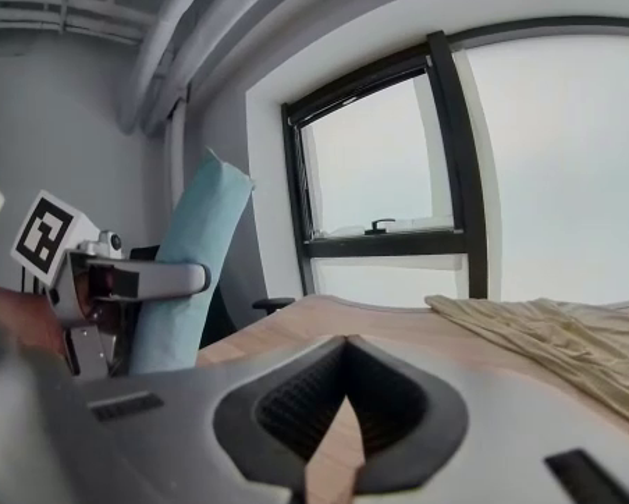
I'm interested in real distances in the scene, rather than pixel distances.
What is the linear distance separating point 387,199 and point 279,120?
834 millimetres

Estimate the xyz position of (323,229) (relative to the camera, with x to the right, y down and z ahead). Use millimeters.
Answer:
(53, -138, 1258)

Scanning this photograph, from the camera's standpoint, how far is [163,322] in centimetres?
16.0

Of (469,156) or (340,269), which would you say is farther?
(340,269)

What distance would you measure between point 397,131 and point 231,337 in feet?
3.558

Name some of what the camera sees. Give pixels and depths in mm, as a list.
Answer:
- umbrella (208,217): 182 mm

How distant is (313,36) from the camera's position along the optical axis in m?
0.630

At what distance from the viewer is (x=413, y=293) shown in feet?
3.119

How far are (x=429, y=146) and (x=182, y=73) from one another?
1.388m

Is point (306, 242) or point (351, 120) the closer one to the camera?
point (351, 120)

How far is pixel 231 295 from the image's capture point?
53.73 inches

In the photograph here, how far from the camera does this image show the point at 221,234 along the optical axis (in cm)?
19.3

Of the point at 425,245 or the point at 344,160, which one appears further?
the point at 344,160

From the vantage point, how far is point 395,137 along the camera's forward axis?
0.867m

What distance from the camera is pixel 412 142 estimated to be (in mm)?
822

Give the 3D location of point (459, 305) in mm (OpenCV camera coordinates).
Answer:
(403, 161, 504)

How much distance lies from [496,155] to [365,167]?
0.620 metres

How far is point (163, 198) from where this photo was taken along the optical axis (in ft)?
5.424
